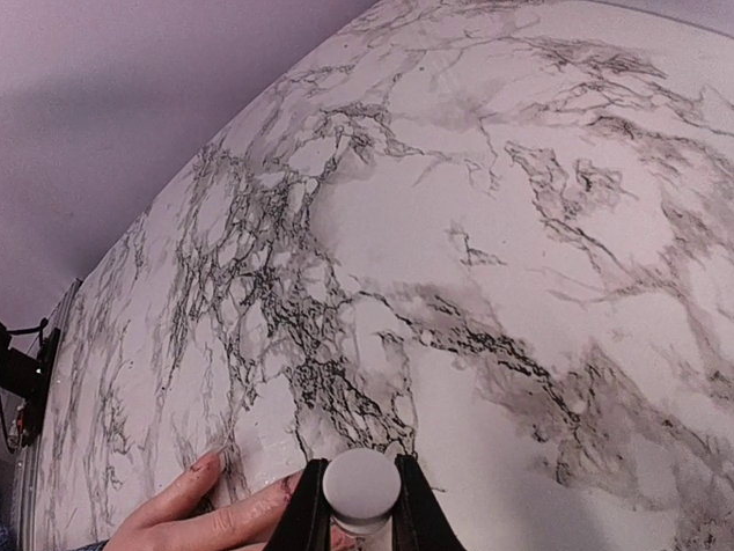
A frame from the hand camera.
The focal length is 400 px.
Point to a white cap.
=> (361, 485)
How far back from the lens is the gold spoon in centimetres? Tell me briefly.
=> I can't see the gold spoon here.
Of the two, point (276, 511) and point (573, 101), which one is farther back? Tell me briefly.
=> Out of point (276, 511) and point (573, 101), the one further from the camera is point (573, 101).
